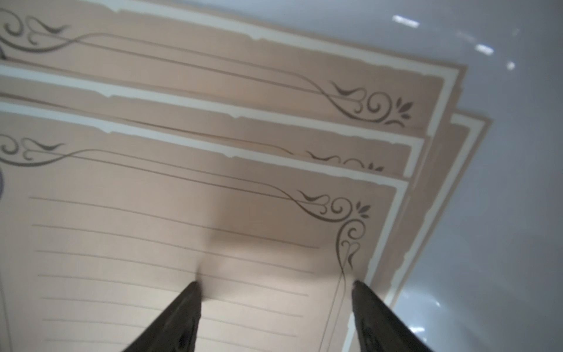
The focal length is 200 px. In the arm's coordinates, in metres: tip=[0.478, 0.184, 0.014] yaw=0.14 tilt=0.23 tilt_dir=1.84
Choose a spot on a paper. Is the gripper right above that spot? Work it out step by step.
Paper: pixel (124, 213)
Spot straight below the gripper: (276, 290)
Offset right in the image ≈ -0.067 m
Offset up in the image ≈ 0.037 m
Image right, in the arm's axes = (cos(yaw), sin(yaw)) = (cos(0.14), sin(0.14)) = (0.990, 0.140)
Image up, in the arm's axes = (-sin(yaw), cos(yaw)) = (-0.140, 0.990)
Move = offset right × image right + offset up × image up = -0.067 × (0.990, 0.140) + 0.037 × (-0.140, 0.990) = (-0.072, 0.027) m
New position = tip + move = (0.478, 0.184) + (-0.072, 0.027) = (0.406, 0.211) m
Distance to move = √((-0.072)² + 0.027²) = 0.077 m
Lined up (within 0.02 m)? 0.077 ≥ 0.02, so no
